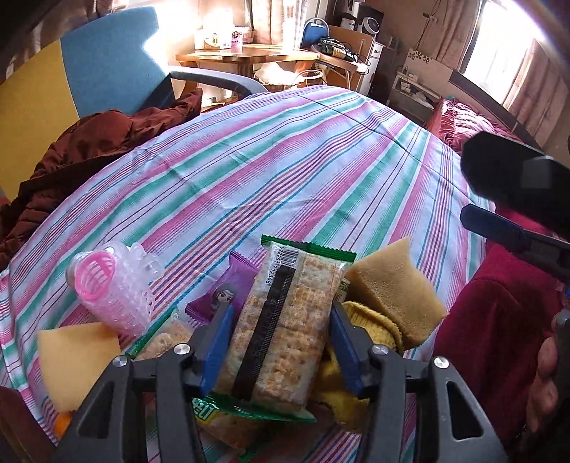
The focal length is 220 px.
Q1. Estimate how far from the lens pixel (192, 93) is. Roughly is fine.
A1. 40 centimetres

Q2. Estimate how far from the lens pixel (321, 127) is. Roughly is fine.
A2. 31 centimetres

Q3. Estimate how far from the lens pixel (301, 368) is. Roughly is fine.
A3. 9 centimetres

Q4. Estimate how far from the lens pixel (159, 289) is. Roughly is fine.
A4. 16 centimetres

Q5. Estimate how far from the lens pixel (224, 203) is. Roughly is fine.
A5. 21 centimetres

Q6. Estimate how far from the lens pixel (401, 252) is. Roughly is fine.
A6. 14 centimetres

